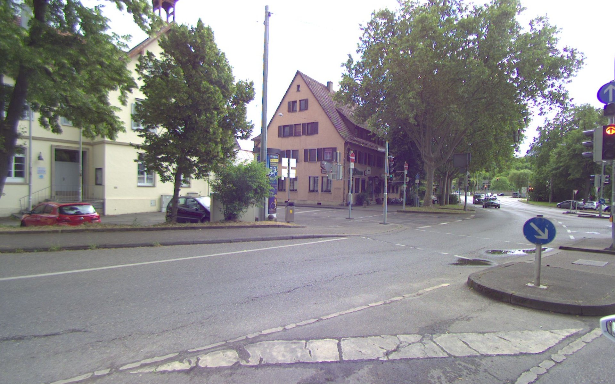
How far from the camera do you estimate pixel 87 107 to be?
41.3 feet

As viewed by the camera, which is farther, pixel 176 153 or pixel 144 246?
pixel 176 153

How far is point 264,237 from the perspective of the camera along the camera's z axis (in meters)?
9.53

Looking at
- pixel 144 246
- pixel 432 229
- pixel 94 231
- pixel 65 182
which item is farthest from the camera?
pixel 65 182

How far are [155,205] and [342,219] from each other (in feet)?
45.8

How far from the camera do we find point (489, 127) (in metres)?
27.2

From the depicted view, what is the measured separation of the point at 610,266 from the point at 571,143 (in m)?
68.3

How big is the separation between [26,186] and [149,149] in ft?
43.0

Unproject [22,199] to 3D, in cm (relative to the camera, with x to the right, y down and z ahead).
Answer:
(-1749, 31, 1922)

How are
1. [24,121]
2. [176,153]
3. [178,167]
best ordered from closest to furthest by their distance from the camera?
[176,153] → [178,167] → [24,121]

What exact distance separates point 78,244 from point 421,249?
28.1ft

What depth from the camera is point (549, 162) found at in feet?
205

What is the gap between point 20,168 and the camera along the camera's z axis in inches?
759

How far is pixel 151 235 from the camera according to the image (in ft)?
28.2

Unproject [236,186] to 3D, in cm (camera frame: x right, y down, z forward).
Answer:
(-288, -30, 1239)

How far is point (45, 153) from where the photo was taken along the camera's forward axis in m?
19.9

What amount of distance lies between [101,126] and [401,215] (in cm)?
1734

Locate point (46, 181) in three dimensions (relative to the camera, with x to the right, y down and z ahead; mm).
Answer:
(-16732, -790, 20068)

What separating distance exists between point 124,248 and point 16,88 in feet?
25.1

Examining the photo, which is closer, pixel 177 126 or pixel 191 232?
pixel 191 232

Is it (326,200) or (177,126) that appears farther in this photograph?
(326,200)

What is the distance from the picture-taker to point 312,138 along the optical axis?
113ft

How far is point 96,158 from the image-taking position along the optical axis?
21075 mm
